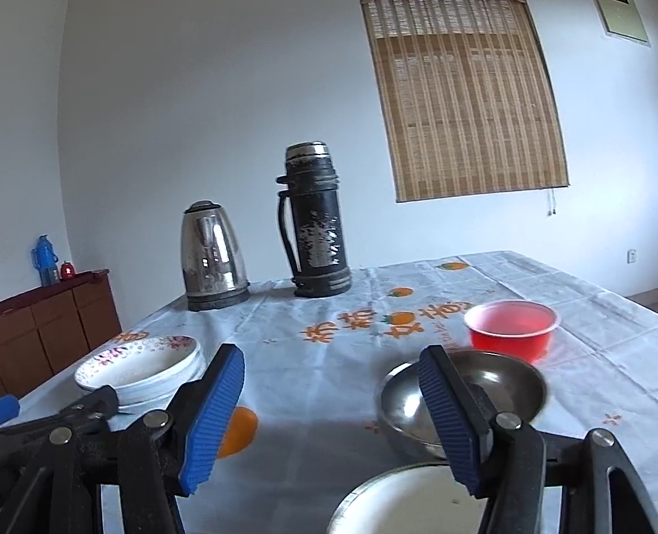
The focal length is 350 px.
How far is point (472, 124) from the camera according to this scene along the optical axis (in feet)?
6.104

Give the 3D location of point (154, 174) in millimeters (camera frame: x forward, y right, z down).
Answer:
(2094, -1191, -626)

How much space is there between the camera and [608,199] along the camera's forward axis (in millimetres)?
1795

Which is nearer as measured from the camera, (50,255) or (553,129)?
(553,129)

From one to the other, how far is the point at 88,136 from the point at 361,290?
2.615 m

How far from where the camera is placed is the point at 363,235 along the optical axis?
2.042m

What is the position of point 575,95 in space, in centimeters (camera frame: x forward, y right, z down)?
(169.1, 167.0, -115.0)

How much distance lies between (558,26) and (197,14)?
2.573 m

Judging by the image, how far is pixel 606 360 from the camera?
0.945 feet

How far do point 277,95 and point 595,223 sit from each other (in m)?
2.254

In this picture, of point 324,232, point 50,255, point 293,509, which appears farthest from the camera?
point 50,255

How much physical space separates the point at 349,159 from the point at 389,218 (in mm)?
418

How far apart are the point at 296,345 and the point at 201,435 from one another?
42.9 cm

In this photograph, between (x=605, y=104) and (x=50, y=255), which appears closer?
(x=605, y=104)

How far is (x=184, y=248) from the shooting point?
0.776 metres

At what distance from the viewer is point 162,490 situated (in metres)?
0.054

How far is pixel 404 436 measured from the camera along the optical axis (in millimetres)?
194

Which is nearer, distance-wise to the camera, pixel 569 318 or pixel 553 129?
pixel 569 318

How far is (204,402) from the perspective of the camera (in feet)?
0.281

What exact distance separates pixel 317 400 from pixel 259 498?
146 millimetres

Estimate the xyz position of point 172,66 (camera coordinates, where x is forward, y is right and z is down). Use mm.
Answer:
(1929, -1086, -1384)

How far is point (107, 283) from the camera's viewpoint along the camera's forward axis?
2.276m

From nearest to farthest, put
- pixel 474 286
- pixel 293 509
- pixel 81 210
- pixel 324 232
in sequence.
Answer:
pixel 293 509, pixel 474 286, pixel 324 232, pixel 81 210
